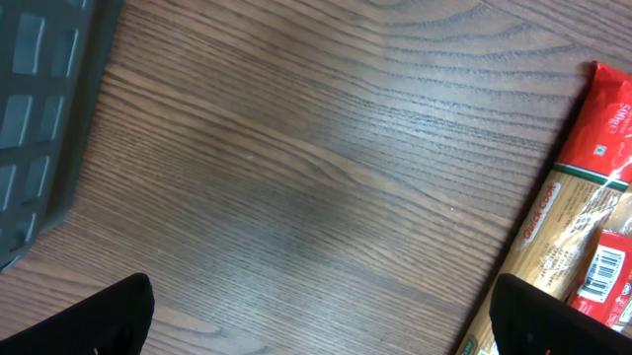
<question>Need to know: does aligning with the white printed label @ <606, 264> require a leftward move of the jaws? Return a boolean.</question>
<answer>False</answer>
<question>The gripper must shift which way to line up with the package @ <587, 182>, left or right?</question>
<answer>right</answer>
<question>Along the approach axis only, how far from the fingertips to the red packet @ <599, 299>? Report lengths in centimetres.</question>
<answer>7</answer>
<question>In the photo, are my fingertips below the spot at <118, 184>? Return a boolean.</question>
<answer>True</answer>
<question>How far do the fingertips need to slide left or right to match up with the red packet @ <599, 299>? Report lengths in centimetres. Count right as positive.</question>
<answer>17</answer>
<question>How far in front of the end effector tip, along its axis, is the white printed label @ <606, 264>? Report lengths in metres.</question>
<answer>0.07</answer>
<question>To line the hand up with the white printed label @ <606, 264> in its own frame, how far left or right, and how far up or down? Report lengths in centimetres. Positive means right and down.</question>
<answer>(17, 5)</answer>
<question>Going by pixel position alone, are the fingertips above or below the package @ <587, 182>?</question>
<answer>Below</answer>
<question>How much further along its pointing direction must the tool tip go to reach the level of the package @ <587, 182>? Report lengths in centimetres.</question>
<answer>10</answer>
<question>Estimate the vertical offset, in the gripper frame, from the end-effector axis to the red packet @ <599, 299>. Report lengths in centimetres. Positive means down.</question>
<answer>7</answer>
